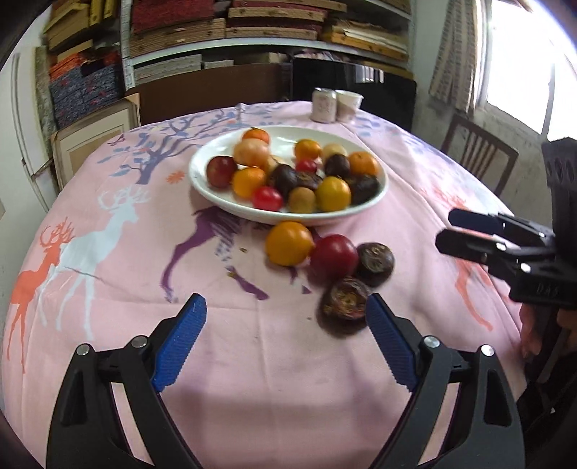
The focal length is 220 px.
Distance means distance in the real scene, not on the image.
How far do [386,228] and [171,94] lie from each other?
49.02 inches

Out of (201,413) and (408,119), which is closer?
(201,413)

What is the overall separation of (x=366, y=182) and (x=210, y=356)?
0.731 ft

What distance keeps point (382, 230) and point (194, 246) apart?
200 millimetres

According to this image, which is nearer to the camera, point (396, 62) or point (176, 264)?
point (176, 264)

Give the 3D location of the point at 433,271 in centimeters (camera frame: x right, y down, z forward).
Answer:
(14.9, 3.4, 18.6)

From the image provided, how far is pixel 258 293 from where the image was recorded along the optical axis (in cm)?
17.2

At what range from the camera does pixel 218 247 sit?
205 mm

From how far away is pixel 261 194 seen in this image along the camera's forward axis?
0.210 meters

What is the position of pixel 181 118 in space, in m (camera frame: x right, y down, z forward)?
(-0.306, -0.349, 0.533)

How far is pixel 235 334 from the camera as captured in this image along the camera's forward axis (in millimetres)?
145

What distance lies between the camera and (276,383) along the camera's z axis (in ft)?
0.393

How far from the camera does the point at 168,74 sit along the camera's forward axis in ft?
2.794

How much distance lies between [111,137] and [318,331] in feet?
4.396

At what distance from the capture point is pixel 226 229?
21.9cm

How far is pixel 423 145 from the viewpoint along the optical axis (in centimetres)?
43.1

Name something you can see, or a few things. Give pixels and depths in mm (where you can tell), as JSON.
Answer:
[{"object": "white plate", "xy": [202, 180]}, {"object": "wooden chair", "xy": [480, 152]}, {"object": "red fruit", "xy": [334, 255], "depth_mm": 163}, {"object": "can", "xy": [324, 105], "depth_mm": 480}, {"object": "paper cup", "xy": [348, 105], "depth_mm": 485}]

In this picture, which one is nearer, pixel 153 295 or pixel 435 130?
pixel 153 295
